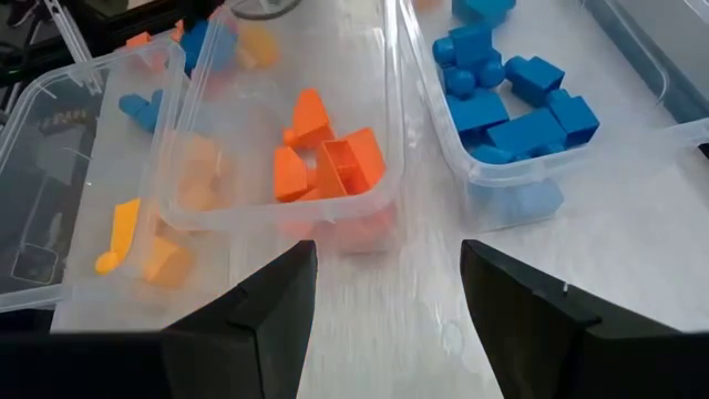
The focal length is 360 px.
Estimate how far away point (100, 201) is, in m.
0.499
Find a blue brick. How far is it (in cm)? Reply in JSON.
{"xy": [535, 77], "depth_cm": 38.0}
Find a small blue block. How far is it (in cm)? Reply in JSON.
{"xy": [471, 37], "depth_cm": 36.7}
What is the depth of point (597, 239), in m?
0.327
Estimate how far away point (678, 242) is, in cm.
31.1
